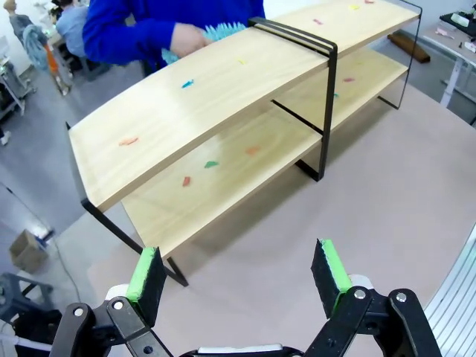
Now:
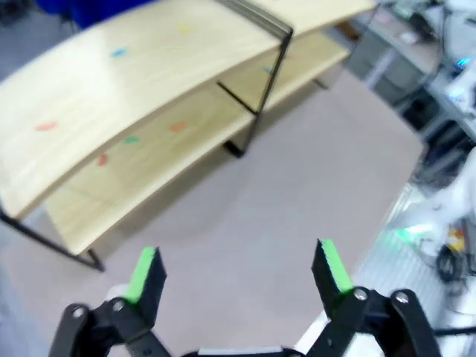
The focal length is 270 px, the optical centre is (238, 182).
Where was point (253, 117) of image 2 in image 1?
[320, 136]
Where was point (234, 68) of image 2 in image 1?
[286, 85]
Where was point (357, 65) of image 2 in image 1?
[433, 85]
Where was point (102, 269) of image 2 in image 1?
[185, 283]
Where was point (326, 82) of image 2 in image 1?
[397, 102]
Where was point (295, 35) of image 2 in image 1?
[341, 50]
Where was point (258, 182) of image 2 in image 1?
[336, 202]
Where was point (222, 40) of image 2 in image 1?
[275, 64]
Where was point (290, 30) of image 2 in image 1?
[334, 45]
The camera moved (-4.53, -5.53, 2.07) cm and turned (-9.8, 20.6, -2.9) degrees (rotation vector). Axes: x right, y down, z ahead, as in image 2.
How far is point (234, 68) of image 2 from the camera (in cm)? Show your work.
Same point in image 1: (286, 85)
Lens distortion: too large to triangulate
Depth by eye ≈ 31.4 cm
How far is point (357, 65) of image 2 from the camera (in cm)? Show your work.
Same point in image 1: (433, 85)
Lens distortion: too large to triangulate
Depth by eye ≈ 223.8 cm
